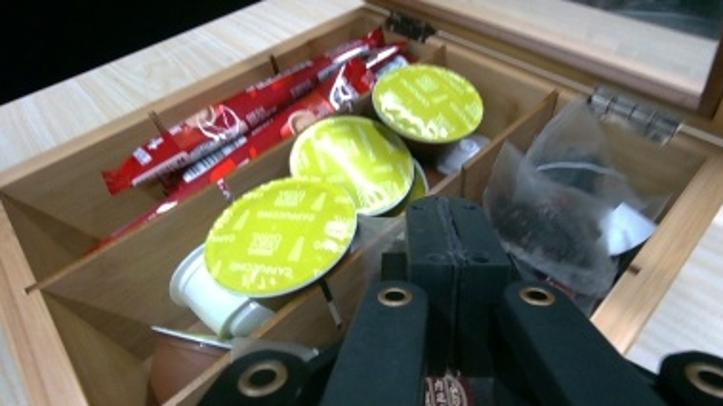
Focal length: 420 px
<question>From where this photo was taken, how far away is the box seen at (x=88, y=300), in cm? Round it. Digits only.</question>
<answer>15</answer>
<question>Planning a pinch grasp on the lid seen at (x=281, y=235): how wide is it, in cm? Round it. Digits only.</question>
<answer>5</answer>
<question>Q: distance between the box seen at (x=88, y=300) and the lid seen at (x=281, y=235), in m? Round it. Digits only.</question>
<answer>0.08</answer>
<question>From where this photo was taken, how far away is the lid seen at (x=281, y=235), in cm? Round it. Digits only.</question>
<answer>14</answer>
